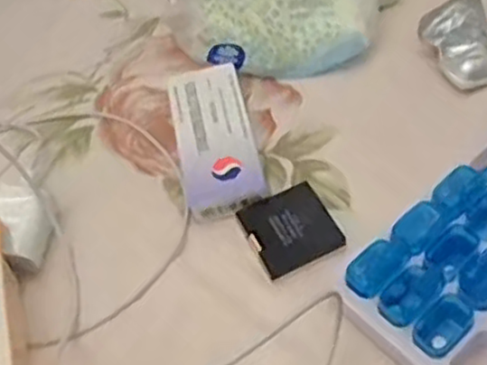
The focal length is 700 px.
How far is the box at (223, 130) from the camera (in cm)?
43.6
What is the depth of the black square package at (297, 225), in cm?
39.4
